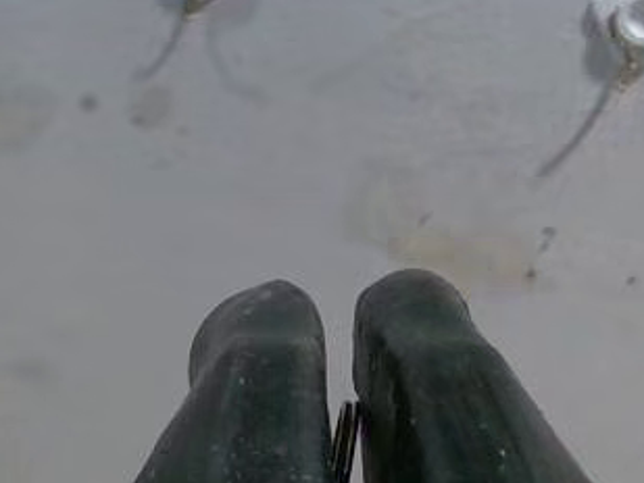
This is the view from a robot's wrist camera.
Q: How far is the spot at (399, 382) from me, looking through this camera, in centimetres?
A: About 7.4 centimetres
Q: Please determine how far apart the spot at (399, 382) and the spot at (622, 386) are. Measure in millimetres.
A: About 433 millimetres
